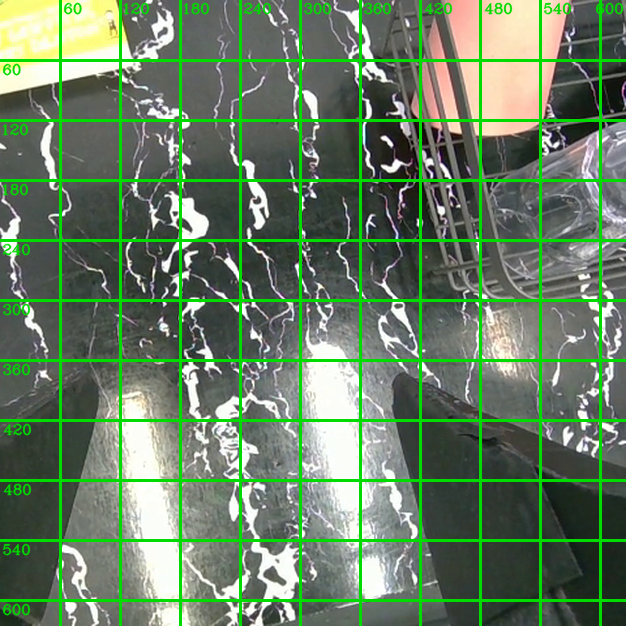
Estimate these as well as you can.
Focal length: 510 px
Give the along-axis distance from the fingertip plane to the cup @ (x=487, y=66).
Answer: 23.1cm
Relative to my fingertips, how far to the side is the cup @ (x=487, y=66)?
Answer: Right 14.1cm
